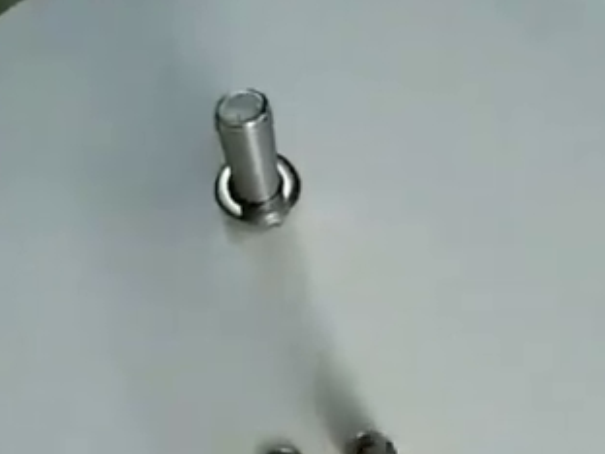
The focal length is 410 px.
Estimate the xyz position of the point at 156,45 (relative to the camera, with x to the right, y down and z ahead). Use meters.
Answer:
(-0.098, -0.122, 0.241)

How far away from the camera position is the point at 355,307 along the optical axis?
0.539 ft

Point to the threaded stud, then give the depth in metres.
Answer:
[249, 152], 0.139 metres

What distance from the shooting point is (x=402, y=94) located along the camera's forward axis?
8.46 inches

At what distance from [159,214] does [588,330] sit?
0.210 meters

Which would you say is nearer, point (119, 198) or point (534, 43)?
point (119, 198)

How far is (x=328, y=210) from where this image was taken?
18.4 cm

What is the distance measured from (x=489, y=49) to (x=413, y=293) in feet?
0.597

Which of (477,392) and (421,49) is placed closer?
(477,392)

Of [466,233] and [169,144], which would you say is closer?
[466,233]

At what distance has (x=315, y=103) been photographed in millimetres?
211

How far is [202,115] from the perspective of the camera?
0.211m

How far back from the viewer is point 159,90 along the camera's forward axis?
8.71 inches

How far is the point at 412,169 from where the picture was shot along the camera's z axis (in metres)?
0.193

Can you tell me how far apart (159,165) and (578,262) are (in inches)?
8.44

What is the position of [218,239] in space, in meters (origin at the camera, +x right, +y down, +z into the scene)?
(-0.037, 0.005, 0.179)

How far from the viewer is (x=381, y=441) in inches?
5.44

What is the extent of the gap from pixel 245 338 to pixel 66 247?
4.12 inches
